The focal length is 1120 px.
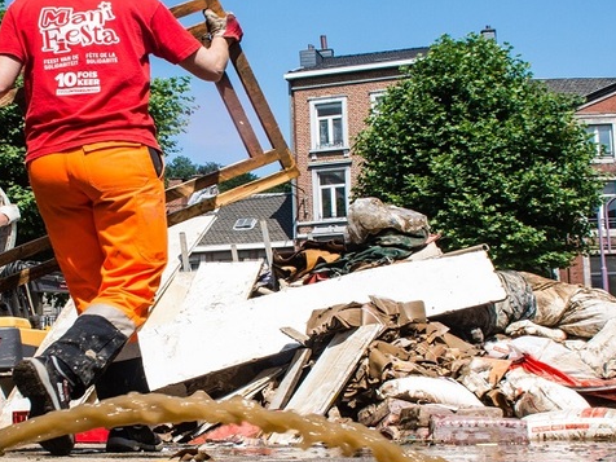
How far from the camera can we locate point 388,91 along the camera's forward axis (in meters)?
40.5

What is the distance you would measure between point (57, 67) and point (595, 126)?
149ft

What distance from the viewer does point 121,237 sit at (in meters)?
4.28

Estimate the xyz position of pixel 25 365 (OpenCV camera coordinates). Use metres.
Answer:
(-0.97, 0.46, 3.91)

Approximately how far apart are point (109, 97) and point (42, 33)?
385mm

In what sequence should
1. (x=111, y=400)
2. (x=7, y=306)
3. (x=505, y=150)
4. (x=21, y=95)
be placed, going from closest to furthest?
1. (x=111, y=400)
2. (x=21, y=95)
3. (x=7, y=306)
4. (x=505, y=150)

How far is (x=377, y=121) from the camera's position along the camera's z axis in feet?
131

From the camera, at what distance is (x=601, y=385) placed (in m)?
9.24

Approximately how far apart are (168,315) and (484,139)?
95.2 feet

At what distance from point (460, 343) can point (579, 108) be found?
3967cm

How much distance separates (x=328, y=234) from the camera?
48922mm

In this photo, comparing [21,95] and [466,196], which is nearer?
[21,95]

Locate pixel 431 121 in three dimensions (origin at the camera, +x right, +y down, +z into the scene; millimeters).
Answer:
(4300, -3827, 38809)

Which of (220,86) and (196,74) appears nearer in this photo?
(196,74)

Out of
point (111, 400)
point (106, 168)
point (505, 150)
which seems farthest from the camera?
point (505, 150)

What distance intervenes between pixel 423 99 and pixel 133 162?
35.6m

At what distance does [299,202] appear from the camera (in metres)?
51.1

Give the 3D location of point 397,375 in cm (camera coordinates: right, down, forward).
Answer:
(67, 107, 827)

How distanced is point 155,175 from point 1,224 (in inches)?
78.7

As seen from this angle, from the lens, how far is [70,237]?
449cm

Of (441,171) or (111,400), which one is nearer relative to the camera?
(111,400)

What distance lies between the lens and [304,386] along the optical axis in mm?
8349

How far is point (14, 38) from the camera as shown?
445 centimetres
